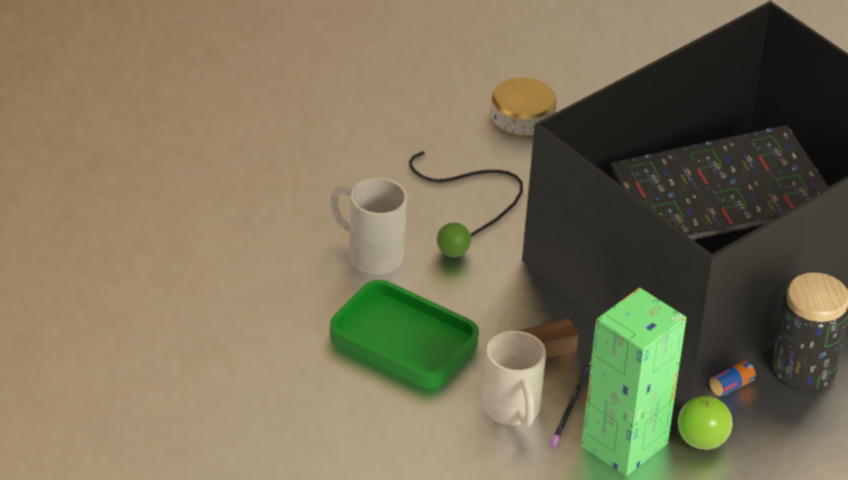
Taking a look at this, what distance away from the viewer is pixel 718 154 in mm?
3672

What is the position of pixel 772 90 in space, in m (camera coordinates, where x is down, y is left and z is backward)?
(-0.191, -0.445, -3.820)

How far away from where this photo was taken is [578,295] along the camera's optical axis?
11.920ft

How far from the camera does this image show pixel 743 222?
3.572 metres

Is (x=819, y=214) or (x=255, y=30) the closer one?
(x=819, y=214)

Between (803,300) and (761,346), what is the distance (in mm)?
123

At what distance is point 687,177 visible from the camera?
363.9 centimetres

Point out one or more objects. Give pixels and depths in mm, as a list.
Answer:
- tray (404, 333): 3588 mm
- ball (453, 239): 3669 mm

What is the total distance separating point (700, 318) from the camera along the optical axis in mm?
3456

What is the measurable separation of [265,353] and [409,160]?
396 mm

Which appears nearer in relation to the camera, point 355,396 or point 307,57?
point 355,396

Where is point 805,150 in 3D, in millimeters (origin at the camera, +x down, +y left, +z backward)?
(-114, -487, -3819)

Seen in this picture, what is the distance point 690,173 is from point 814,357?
289 mm

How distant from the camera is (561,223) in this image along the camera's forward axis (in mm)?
3597

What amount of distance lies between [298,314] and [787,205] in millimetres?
602

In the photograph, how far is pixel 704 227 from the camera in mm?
3566

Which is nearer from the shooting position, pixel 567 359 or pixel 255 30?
pixel 567 359

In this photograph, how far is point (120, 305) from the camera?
11.828ft
